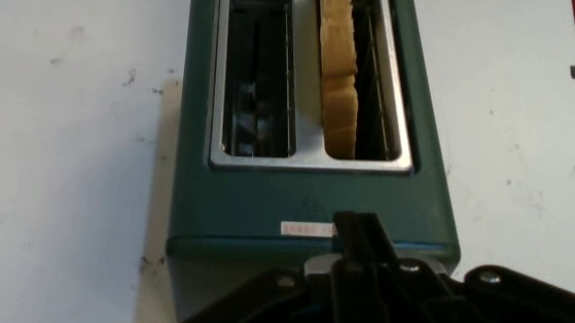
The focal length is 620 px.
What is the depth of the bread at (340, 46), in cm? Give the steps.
True size ≈ 1.5 cm
Opposite edges: (319, 48), (354, 46)
Apparent size = √((354 − 319)² + (48 − 46)²) = 35 px
Depth = focal length × true size ÷ apparent size = 620 × 1.5 ÷ 35 = 26.6 cm
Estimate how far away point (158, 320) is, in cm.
40.1
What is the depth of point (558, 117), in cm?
49.7
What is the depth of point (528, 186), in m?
0.46
